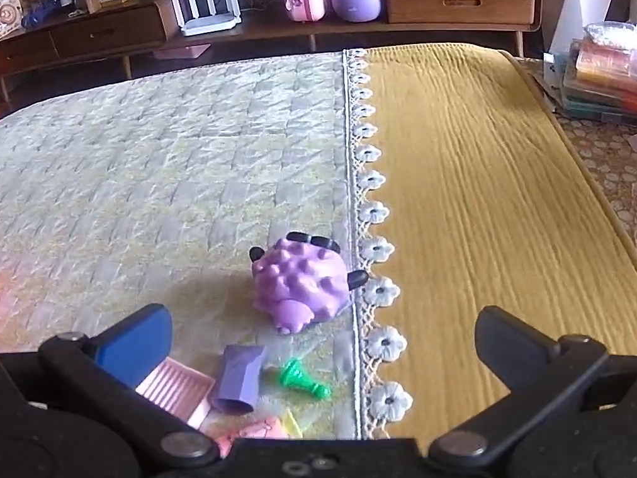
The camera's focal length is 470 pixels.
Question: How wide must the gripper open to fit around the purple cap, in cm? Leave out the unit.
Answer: 2.0

